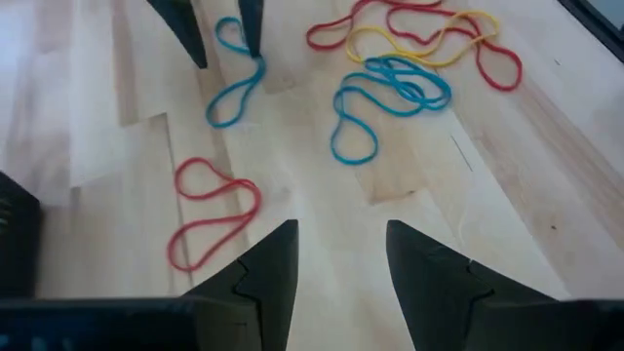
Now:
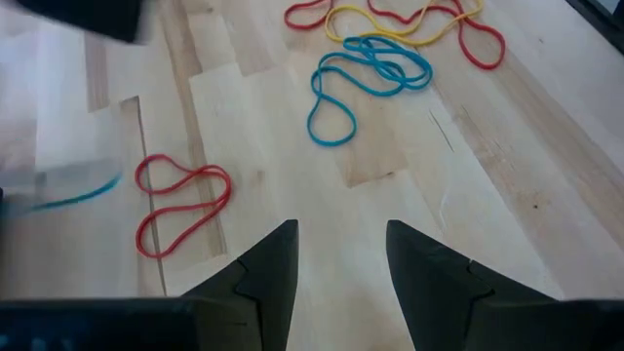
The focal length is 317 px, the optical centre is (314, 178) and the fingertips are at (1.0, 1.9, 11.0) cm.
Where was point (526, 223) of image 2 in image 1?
[543, 242]
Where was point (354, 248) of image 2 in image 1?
[373, 259]
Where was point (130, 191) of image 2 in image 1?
[161, 203]
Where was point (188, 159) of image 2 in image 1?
[216, 174]
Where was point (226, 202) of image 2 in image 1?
[253, 217]
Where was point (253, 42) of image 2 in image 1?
[276, 61]
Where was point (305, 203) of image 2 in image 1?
[329, 220]
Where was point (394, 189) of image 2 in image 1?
[415, 208]
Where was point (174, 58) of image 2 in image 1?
[199, 75]
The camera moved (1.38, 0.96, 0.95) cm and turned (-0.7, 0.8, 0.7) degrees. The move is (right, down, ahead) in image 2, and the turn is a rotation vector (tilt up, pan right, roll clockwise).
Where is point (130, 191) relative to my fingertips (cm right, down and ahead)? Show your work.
In image 1: (161, 203)
Lens distortion: small
Corrected for the turn = (161, 203) rotated by (0.7, -0.8, -0.7) degrees = (156, 201)
Disparity in x = 156 − 130 = 26 px
Pixels from centre = 156 − 314 = -158 px
Depth = (focal length × move right − pixels from centre × move ahead) ÷ disparity = (317 × 1.38 − (-158) × 0.95) ÷ 26 = (437.46 − (-150.1)) ÷ 26 = 587.56 ÷ 26 = 22.6 cm
Right of the camera ≈ -13.3 cm
Down from the camera ≈ 0.9 cm
Offset = (right, down, depth) − fingertips = (-13.3, 0.9, 22.6) − (1.0, 1.9, 11.0) = (-14.3, -1.0, 11.6) cm
Between the fingers? no
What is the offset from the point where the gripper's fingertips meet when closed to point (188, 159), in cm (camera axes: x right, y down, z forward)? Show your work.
In image 1: (216, 174)
Lens distortion: small
Corrected for the turn = (216, 174) rotated by (0.7, -0.8, -0.7) degrees = (211, 171)
Disparity in x = 211 − 188 = 23 px
Pixels from centre = 211 − 314 = -103 px
Depth = (focal length × move right − pixels from centre × move ahead) ÷ disparity = (317 × 1.38 − (-103) × 0.95) ÷ 23 = (437.46 − (-97.85)) ÷ 23 = 535.31 ÷ 23 = 23.3 cm
Right of the camera = (x − centre x) × depth ÷ focal length = (188 − 314) × 23.3 ÷ 317 = -9.3 cm
Down from the camera = (y − centre y) × depth ÷ focal length = (159 − 178) × 23.3 ÷ 317 = -1.4 cm
Offset = (right, down, depth) − fingertips = (-9.3, -1.4, 23.3) − (1.0, 1.9, 11.0) = (-10.3, -3.3, 12.3) cm
Between the fingers? no
